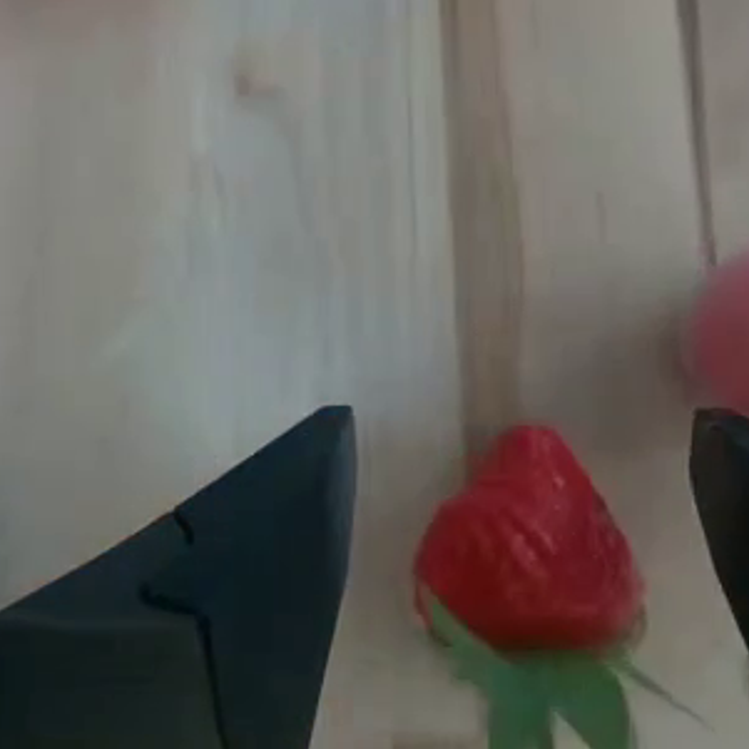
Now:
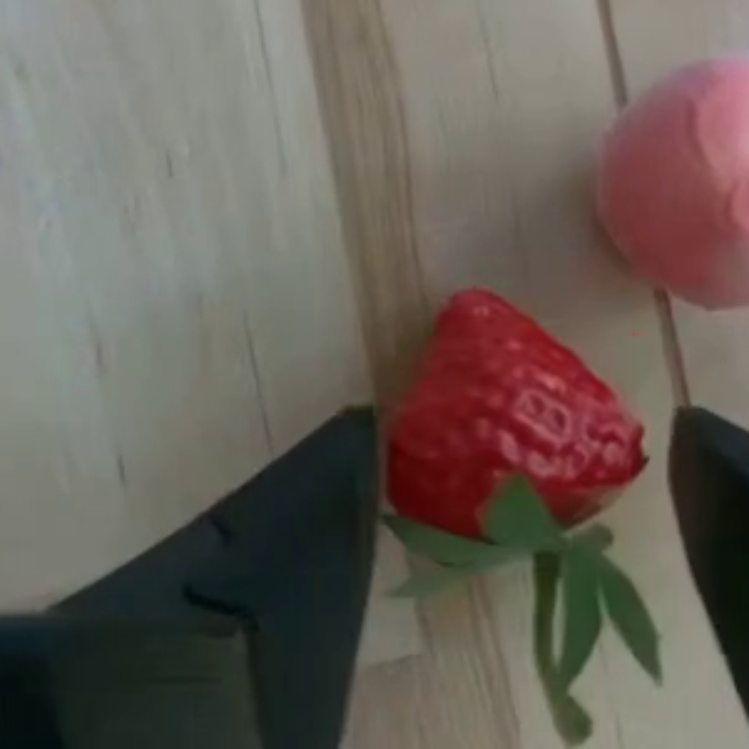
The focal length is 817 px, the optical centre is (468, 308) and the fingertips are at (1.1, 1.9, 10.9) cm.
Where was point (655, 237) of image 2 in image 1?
[724, 377]
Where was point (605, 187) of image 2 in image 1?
[686, 331]
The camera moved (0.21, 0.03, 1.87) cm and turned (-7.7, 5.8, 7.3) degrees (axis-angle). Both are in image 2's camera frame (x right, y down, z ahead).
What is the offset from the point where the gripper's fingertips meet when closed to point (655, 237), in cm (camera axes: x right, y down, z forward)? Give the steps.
Same point in image 1: (724, 377)
Lens distortion: small, but the point shifts too little to triangulate reliably
Depth ≈ 10.1 cm
Right of the camera = (x - centre x) × depth / focal length = (655 - 468) × 10.1 / 817 = 2.3 cm
Down from the camera = (y - centre y) × depth / focal length = (237 - 308) × 10.1 / 817 = -0.9 cm
From the fingertips = (right, down, depth) - fingertips = (2.3, -0.9, 10.1) - (1.1, 1.9, 10.9) = (1.2, -2.8, -0.8) cm
Is that point where the fingertips would close? no
